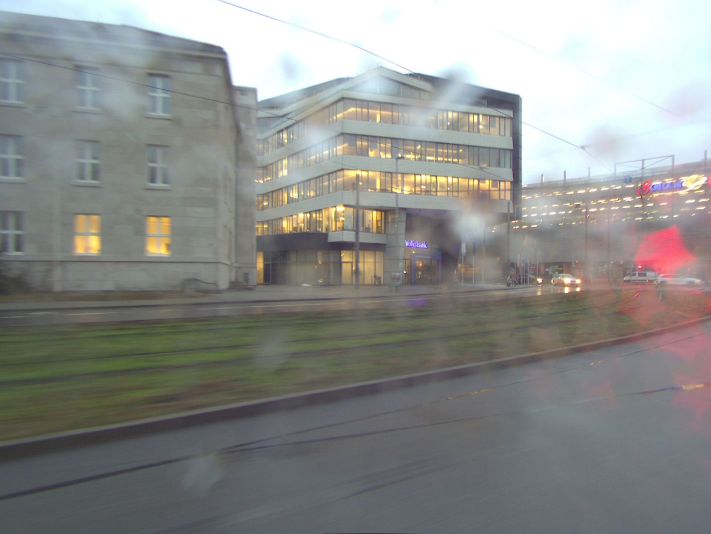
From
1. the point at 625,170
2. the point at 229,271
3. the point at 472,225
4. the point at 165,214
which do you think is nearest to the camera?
the point at 625,170

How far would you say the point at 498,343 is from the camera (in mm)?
7692

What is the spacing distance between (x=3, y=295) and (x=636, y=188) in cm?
2803

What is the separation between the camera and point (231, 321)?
37.6ft

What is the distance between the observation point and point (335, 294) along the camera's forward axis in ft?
75.2

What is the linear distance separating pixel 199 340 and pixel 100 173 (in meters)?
18.0

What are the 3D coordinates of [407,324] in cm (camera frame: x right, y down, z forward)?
(131, 139, 1103)

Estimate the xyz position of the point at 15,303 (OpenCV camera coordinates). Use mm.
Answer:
(-11747, 1228, 15650)

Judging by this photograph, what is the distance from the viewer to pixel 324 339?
8440 millimetres

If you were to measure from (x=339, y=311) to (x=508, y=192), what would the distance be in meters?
42.9

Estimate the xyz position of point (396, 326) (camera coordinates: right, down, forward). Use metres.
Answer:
(1.01, 1.41, 10.74)

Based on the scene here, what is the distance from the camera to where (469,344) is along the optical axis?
7.77m

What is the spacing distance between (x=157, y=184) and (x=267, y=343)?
17.9 meters

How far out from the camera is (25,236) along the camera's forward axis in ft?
71.3

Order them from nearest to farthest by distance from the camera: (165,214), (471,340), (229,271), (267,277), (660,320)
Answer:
(471,340) → (660,320) → (165,214) → (229,271) → (267,277)

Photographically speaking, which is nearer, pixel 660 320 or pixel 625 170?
pixel 660 320

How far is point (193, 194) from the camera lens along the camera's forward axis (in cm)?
2326

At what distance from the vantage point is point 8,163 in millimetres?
21760

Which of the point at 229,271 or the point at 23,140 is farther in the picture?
the point at 229,271

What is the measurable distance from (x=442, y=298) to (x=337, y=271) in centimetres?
3055

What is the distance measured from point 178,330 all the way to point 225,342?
1.91 metres

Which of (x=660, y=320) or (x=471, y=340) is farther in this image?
(x=660, y=320)

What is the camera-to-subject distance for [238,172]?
3550 centimetres
